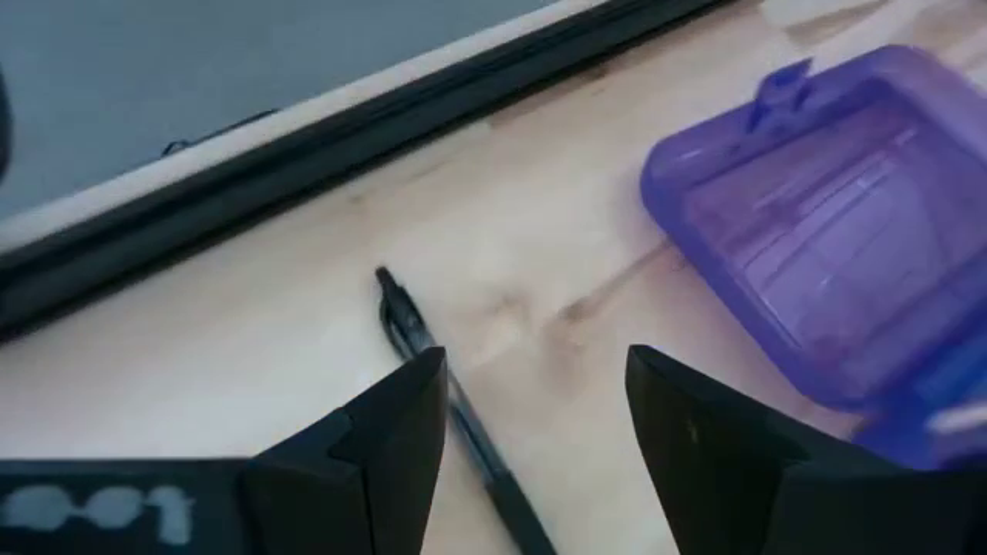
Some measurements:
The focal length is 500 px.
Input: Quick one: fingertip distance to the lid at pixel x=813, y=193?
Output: approx. 0.221 m
